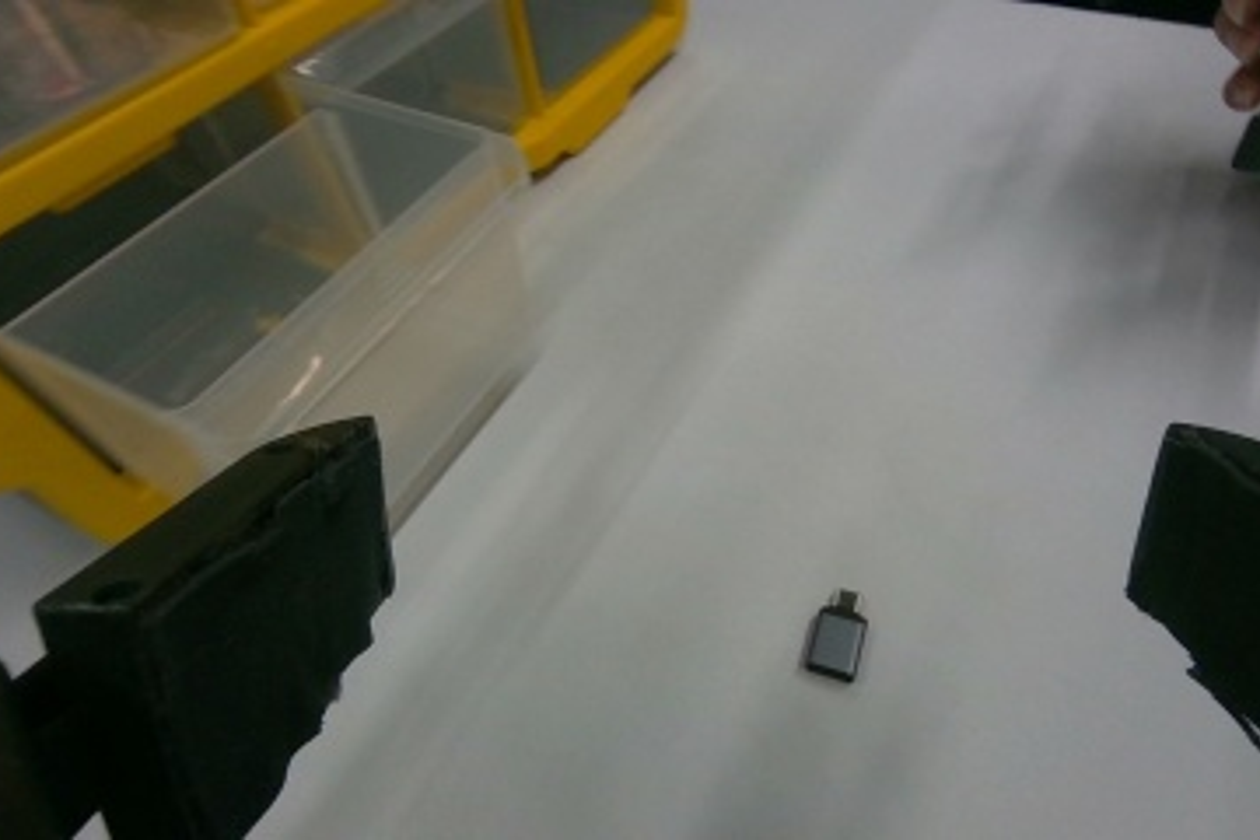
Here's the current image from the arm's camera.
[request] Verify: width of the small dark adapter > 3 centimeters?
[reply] No.
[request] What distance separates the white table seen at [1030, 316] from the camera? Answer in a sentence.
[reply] The estimated depth of the white table from the camera is 30.6 centimeters.
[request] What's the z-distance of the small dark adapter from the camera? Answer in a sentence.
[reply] The distance between the lens and the small dark adapter is 22.0 centimeters.
